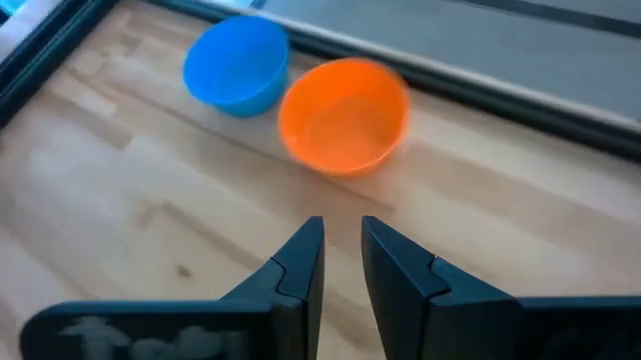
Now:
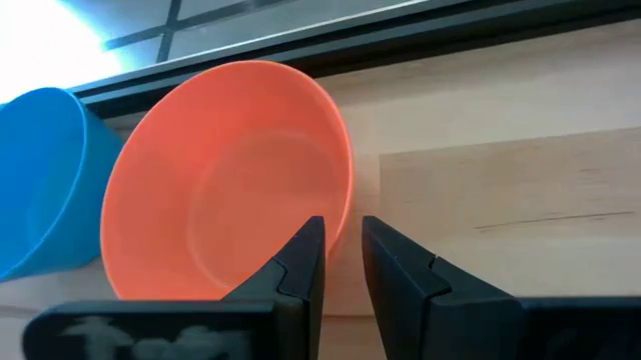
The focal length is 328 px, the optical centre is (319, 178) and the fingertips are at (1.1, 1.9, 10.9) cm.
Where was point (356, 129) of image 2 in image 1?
[409, 122]
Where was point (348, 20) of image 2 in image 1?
[434, 69]
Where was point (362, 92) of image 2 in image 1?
[421, 106]
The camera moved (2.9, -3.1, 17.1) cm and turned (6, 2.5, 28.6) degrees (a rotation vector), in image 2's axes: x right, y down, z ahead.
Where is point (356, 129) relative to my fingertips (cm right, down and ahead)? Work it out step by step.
In image 1: (409, 122)
Lens distortion: small
Corrected for the turn = (409, 122) rotated by (-6, -2.5, -28.6) degrees = (365, 124)
Parallax in x = 365 - 356 = 9 px, too small to triangulate
Depth by eye: about 17.6 cm
Right of the camera = (x - centre x) * depth / focal length = (356 - 319) * 17.6 / 328 = 2.0 cm
Down from the camera = (y - centre y) * depth / focal length = (129 - 178) * 17.6 / 328 = -2.6 cm
Offset = (right, down, depth) - fingertips = (2.0, -2.6, 17.6) - (1.1, 1.9, 10.9) = (0.9, -4.5, 6.7) cm
Would the fingertips close on that exact spot? no
